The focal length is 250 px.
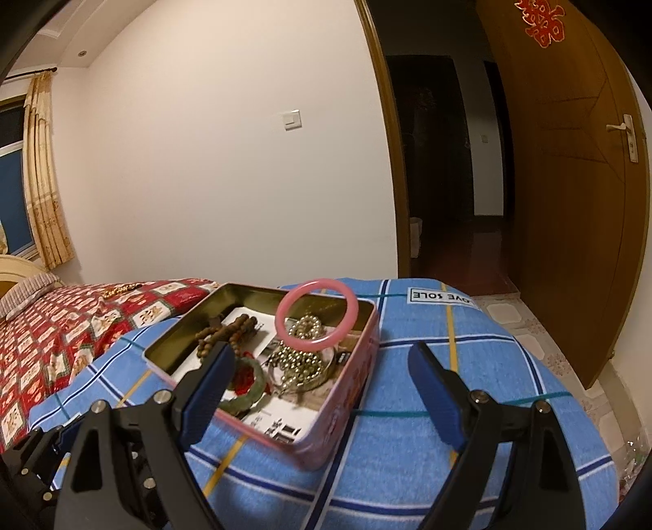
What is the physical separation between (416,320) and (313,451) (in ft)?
0.568

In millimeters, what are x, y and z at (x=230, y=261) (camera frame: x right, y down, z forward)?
(-550, -108, 1494)

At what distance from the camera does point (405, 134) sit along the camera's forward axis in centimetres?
223.0

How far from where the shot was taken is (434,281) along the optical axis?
0.313 metres

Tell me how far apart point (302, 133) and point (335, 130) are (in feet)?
0.544

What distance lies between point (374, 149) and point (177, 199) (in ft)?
4.012

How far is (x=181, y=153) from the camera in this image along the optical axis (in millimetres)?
1221

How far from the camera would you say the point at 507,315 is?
3.537 ft

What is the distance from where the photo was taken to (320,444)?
127mm

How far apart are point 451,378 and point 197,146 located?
1566mm

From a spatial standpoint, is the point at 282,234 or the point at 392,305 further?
the point at 282,234

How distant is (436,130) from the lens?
2129 mm

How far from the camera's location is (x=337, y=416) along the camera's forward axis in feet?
0.484

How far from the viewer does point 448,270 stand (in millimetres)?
1684

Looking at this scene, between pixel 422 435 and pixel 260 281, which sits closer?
pixel 422 435

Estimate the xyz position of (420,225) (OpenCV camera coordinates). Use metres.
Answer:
(0.824, -0.427, 1.871)

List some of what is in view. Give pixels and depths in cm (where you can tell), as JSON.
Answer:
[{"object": "dark green bangle", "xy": [249, 398]}, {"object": "pink tin", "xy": [346, 404], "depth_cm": 16.5}, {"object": "pink bangle", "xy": [317, 313]}]

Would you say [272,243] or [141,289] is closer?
[141,289]
